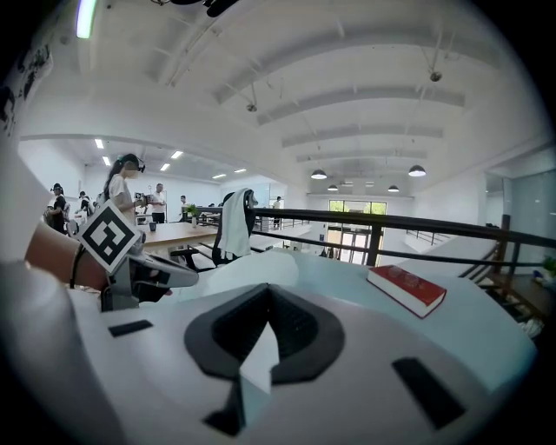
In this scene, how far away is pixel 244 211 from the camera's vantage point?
881mm

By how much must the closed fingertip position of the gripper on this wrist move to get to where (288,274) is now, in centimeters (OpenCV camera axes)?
(7.1, 17.4, 43.2)

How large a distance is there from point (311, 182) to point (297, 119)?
363.7 cm

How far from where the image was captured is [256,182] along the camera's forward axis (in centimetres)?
589.1

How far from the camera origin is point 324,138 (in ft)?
12.16

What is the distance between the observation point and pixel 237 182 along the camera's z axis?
606.3cm

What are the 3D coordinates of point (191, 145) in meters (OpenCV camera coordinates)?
(-1.730, -1.594, 2.283)

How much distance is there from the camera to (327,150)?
4502mm

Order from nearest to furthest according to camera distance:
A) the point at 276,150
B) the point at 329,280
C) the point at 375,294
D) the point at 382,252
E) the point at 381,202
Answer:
the point at 375,294, the point at 329,280, the point at 382,252, the point at 276,150, the point at 381,202

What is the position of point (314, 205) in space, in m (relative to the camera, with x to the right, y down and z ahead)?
(2.020, -0.787, 6.412)

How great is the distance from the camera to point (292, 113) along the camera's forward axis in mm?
2808

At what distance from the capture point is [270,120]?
3178 mm

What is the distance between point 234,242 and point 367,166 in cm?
627.8

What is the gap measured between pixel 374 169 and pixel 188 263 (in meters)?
6.89

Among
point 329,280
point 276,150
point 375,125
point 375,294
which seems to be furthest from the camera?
point 276,150

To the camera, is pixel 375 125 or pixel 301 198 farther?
pixel 301 198

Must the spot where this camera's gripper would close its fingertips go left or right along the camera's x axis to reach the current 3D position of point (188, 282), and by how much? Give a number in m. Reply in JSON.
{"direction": "left", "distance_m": 0.141}

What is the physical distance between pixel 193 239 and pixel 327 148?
5.13 metres

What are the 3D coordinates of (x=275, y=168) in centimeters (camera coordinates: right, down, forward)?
(7.2, -187.9, 446.5)

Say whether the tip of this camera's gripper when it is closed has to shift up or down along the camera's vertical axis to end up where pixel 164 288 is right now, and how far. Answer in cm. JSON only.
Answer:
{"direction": "down", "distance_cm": 6.1}

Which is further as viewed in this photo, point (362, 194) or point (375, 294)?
point (362, 194)

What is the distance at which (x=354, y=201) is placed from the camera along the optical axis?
18.445 feet

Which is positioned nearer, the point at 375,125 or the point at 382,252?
the point at 382,252

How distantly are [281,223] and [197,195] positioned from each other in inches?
160.82

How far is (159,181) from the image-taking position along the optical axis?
4315mm

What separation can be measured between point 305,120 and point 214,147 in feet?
8.53

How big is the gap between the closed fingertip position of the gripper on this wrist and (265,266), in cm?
53.2
